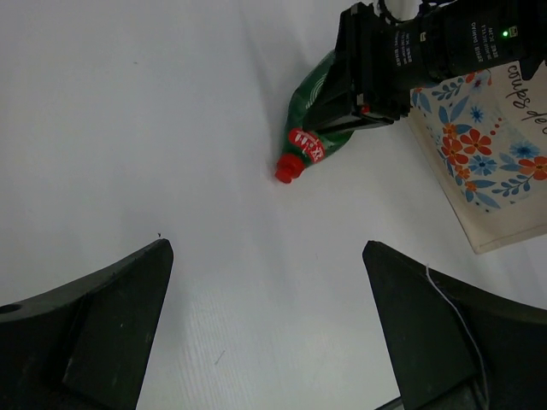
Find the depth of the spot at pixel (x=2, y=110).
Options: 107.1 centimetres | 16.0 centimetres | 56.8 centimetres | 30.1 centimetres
30.1 centimetres
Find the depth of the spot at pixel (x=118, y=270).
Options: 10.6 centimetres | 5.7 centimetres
10.6 centimetres
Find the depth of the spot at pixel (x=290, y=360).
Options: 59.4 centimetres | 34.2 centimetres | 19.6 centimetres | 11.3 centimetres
34.2 centimetres
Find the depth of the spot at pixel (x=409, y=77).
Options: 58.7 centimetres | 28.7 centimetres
28.7 centimetres
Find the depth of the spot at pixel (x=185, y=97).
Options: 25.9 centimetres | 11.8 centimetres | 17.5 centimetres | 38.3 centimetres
38.3 centimetres
